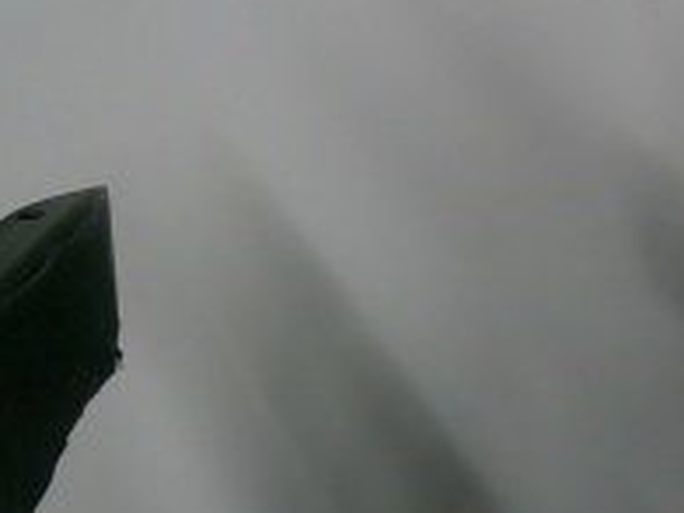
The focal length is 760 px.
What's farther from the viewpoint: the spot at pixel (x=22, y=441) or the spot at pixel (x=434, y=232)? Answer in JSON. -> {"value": "spot at pixel (x=434, y=232)"}
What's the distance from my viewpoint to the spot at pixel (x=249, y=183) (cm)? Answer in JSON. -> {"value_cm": 16.2}
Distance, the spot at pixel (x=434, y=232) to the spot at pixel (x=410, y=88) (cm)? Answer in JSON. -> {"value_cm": 3.3}
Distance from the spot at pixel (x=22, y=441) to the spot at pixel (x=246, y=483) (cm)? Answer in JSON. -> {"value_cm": 8.1}
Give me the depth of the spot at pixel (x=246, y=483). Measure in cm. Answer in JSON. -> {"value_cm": 14.5}
